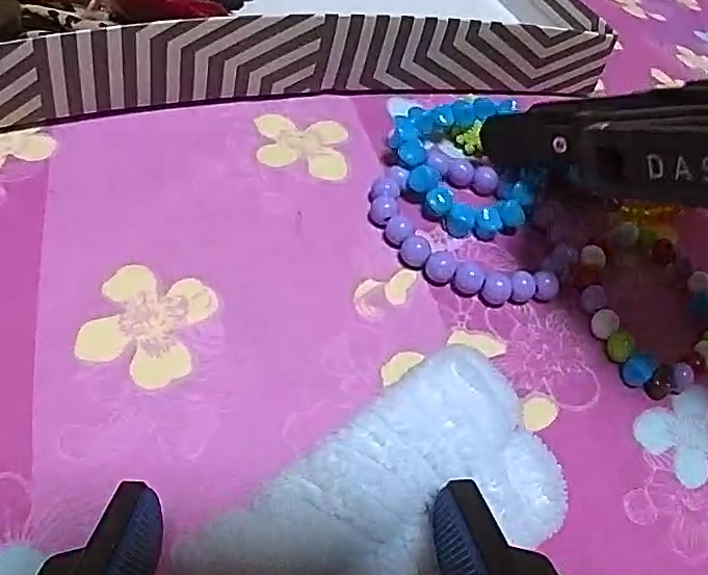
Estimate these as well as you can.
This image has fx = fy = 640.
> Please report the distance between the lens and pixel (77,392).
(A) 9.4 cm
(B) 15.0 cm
B
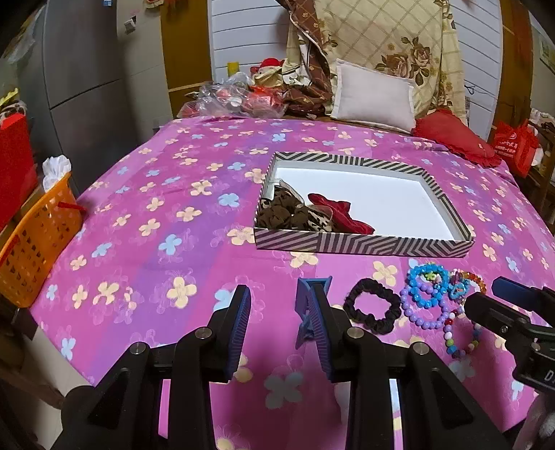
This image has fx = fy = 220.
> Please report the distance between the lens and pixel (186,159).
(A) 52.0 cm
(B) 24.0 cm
A
